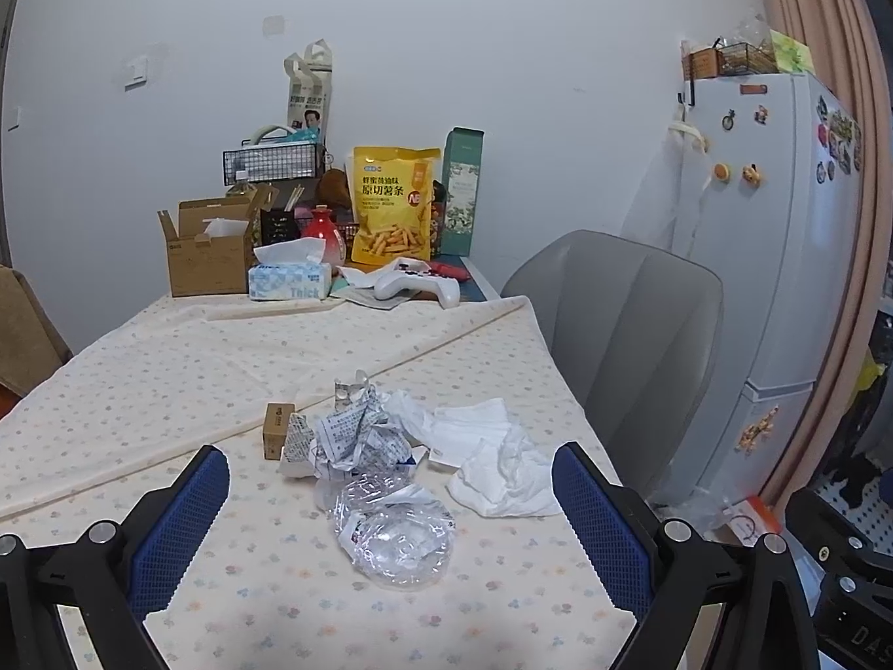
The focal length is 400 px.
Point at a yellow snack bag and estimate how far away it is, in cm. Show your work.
Pixel: (393, 204)
Opposite edges: (353, 207), (432, 210)
Apparent size = √((432 - 353)² + (210 - 207)²) = 79 px
Actual size ≈ 18.9 cm
Depth = focal length · actual size / apparent size = 400 · 18.9 / 79 = 95.7 cm
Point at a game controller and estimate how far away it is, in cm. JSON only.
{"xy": [418, 286], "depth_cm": 71.4}
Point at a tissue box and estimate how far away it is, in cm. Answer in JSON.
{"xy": [290, 283], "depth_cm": 67.8}
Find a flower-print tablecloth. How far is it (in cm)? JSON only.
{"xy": [323, 650], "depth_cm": 18.3}
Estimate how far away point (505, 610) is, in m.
0.210
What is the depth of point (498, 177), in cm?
107.3
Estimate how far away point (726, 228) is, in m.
0.822
